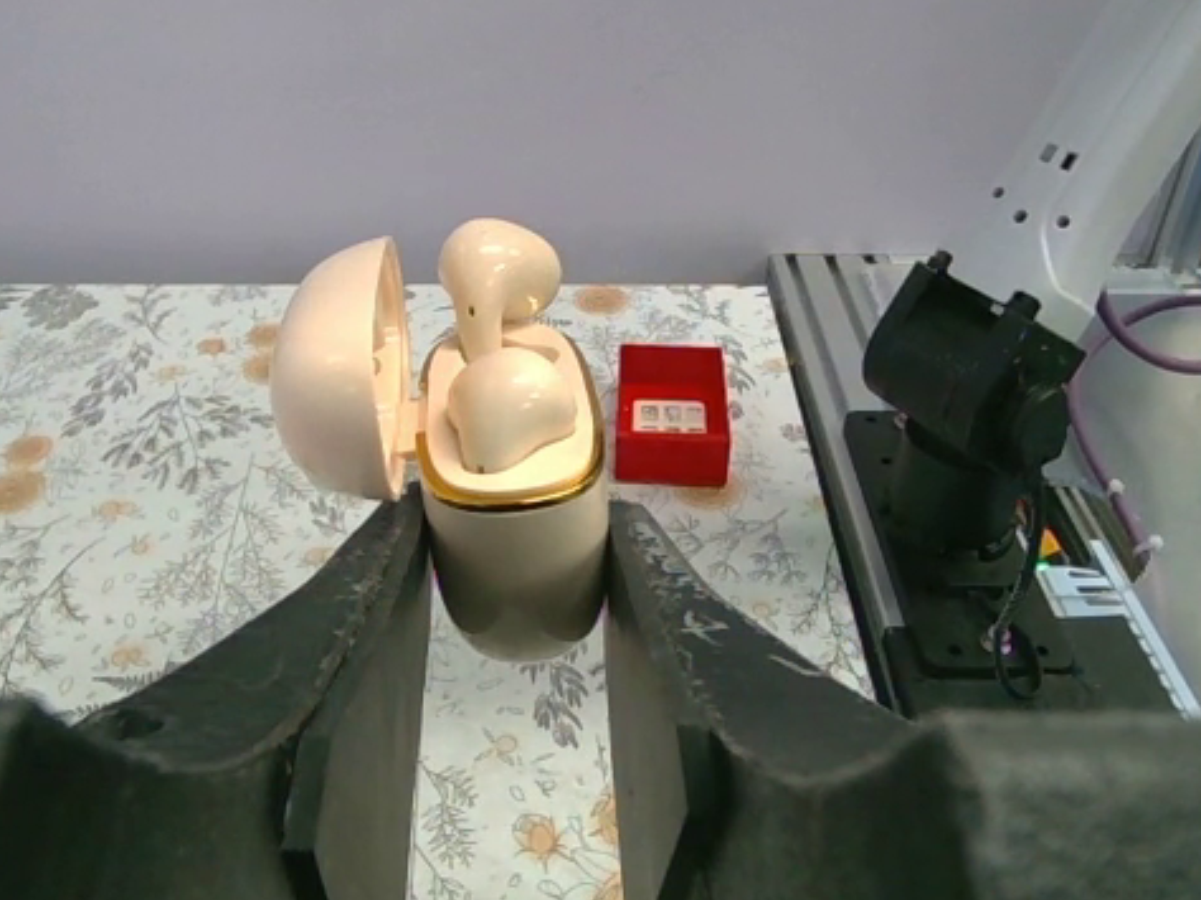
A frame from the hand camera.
Looking through the camera, the high bud located at column 495, row 264 is about 0.14 m away.
The depth of the low bud located at column 510, row 419 is 0.12 m.
The case located at column 515, row 561 and the lid located at column 340, row 366 are 0.03 m apart.
